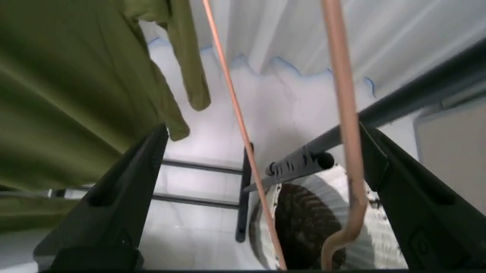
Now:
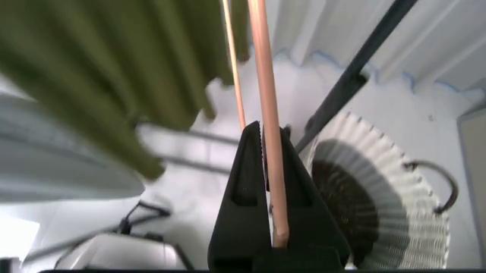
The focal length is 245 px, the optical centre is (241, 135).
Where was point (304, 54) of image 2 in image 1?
[262, 62]
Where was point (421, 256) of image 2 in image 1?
out of view
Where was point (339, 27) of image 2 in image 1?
[300, 35]
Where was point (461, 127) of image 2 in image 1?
[417, 129]
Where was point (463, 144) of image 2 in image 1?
[419, 147]
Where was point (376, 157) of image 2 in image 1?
[341, 187]
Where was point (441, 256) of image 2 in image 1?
out of view
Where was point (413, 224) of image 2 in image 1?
[378, 254]
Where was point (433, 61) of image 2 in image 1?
[393, 67]
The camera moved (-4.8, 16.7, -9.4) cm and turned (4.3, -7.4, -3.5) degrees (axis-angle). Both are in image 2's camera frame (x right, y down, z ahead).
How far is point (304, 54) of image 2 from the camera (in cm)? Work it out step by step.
Same point in image 1: (262, 62)
Lens distortion: small
Without the rotation = (262, 62) rotated by (-4.3, 7.4, 3.5) degrees = (298, 83)
Shift in y = 83 - 54 = 29 px
Pixels from centre = 83 - 135 = -52 px
Depth = (focal length * move down - pixels from centre * move ahead) / shift = (245 * 16.7 - (-52) * (-9.4)) / 29 = (4091.5 - 488.8) / 29 = 3602.7 / 29 = 124.2 cm
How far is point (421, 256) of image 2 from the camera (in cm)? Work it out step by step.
Same point in image 1: out of view, so can't triangulate
Estimated depth: about 66.2 cm
